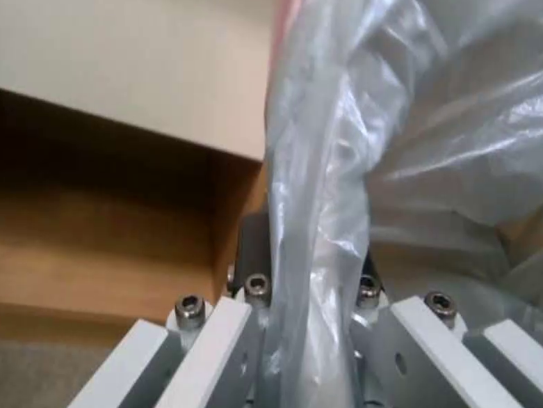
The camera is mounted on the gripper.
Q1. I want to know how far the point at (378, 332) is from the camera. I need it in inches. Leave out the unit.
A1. 3.7

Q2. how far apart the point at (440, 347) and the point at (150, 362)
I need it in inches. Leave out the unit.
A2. 2.6

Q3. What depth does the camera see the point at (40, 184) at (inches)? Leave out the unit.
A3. 19.9

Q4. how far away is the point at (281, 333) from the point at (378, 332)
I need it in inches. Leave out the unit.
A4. 1.1

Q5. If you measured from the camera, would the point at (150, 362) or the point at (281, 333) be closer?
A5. point at (150, 362)

